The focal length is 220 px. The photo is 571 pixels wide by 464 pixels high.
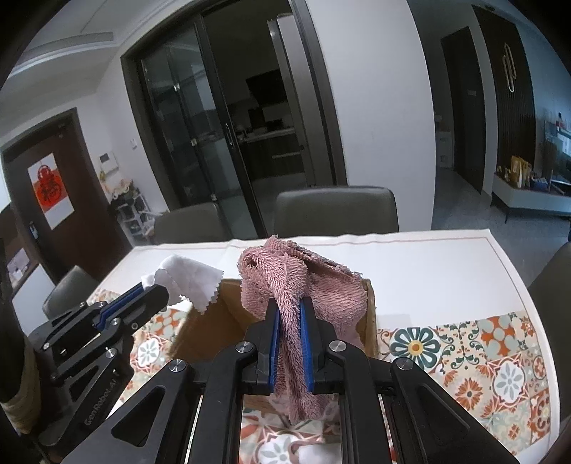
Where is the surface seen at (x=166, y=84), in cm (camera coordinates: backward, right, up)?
(-118.7, -96.5, 127.5)

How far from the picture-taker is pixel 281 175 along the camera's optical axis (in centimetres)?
342.5

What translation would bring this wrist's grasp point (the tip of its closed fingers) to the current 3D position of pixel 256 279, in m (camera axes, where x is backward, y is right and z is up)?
(-0.002, -0.021, 0.016)

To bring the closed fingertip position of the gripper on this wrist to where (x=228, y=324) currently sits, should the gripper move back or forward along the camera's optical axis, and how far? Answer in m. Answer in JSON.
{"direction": "forward", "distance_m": 0.215}

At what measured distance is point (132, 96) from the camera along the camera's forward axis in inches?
45.94

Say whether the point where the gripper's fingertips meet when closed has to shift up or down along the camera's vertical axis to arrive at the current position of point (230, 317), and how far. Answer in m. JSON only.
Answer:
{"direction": "down", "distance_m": 0.086}

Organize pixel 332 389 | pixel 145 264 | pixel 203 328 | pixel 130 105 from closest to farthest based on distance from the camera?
pixel 332 389 < pixel 203 328 < pixel 145 264 < pixel 130 105

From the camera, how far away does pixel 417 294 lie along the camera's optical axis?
37.5 centimetres

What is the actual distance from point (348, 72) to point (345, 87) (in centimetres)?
9.6

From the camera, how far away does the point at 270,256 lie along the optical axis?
0.127 metres

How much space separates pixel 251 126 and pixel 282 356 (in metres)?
3.900

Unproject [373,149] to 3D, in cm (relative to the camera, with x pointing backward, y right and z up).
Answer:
(-113.2, 49.8, 56.7)

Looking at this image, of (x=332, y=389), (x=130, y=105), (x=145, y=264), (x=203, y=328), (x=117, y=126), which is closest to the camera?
(x=332, y=389)

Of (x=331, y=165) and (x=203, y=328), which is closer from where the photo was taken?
(x=203, y=328)

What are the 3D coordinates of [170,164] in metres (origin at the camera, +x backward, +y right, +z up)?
(-1.642, -1.046, 0.718)

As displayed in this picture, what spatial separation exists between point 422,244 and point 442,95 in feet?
11.011

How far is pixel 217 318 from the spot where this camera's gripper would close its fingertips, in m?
0.233

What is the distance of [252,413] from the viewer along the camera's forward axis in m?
0.266

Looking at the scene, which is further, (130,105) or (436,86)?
(436,86)

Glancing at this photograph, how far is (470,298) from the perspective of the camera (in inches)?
12.52

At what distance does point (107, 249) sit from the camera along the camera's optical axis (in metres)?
1.603

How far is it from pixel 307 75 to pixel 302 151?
582 millimetres

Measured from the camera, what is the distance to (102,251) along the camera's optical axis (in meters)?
1.546

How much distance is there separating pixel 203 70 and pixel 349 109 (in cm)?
106.3

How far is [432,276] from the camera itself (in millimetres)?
396

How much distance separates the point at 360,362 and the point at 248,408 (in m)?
0.310

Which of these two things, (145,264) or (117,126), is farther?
(117,126)
